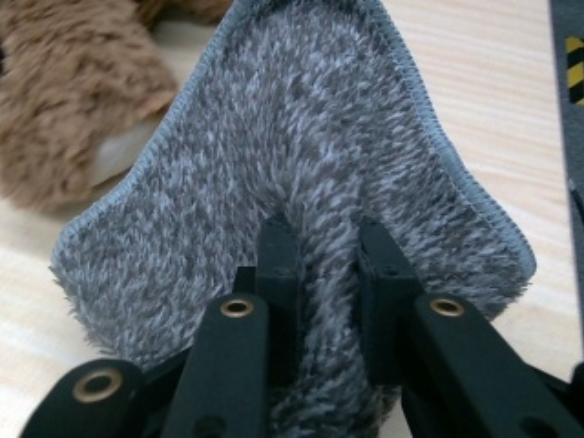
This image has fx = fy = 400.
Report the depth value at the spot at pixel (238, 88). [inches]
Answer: 5.5 inches
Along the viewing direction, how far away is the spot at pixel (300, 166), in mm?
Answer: 115 millimetres
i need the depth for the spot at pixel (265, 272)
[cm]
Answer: 7.7 centimetres
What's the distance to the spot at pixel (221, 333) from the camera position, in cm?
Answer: 6.4 centimetres
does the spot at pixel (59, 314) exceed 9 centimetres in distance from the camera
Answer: yes
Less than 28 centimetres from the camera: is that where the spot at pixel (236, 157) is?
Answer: yes
